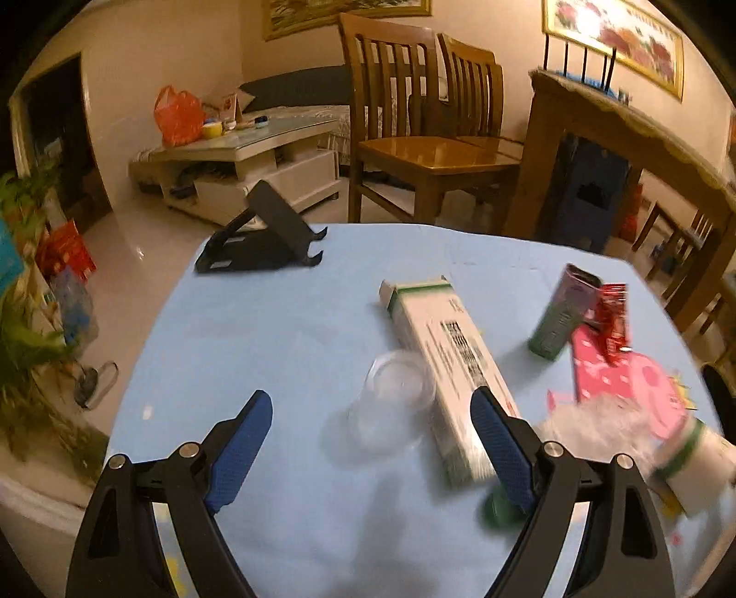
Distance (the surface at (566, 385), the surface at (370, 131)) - 100 centimetres.
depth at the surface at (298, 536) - 12 centimetres.
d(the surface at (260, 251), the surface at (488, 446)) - 28 centimetres.
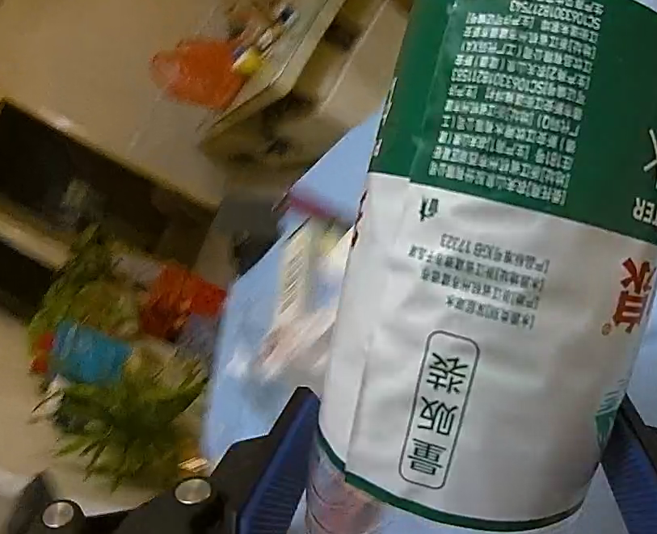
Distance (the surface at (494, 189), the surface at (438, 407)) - 4 centimetres.
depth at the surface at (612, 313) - 8 centimetres.
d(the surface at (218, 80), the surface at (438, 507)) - 222 centimetres.
